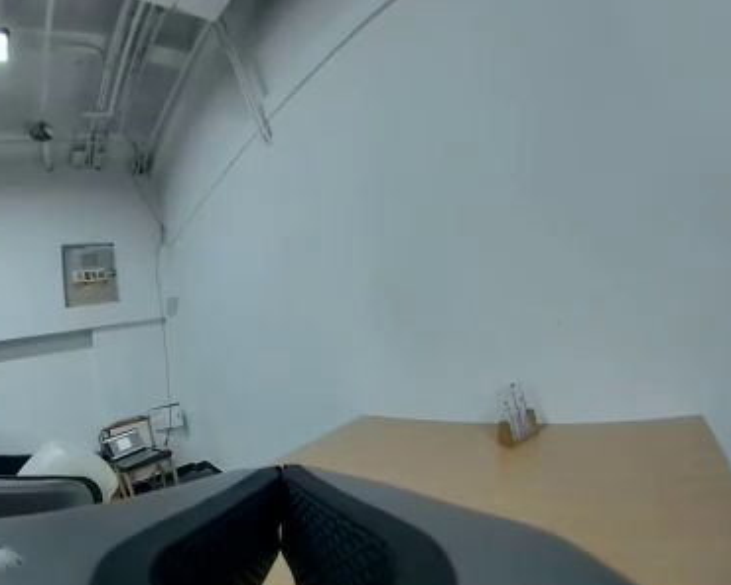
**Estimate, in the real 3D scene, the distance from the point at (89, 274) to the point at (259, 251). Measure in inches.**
60.2 inches

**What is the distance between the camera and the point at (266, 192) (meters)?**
1.221 meters

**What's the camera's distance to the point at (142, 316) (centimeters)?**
184.1 centimeters

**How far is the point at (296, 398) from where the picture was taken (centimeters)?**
119.2 centimeters

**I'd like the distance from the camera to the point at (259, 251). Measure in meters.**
1.280 meters

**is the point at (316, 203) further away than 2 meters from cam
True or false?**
false

